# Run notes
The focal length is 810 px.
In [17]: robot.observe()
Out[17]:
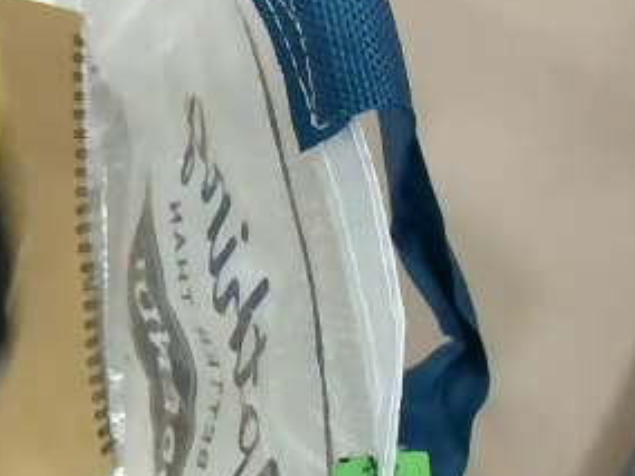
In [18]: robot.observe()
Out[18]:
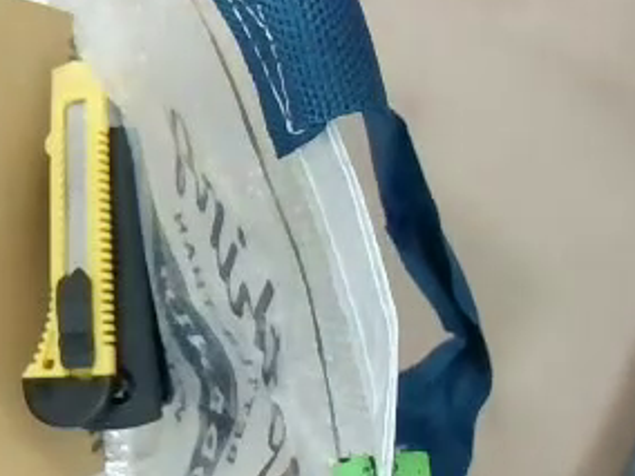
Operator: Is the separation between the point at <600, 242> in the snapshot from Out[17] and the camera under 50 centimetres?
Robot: Yes
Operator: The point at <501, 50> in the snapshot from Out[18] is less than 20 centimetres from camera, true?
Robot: No
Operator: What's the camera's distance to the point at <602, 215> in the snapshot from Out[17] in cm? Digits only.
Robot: 39
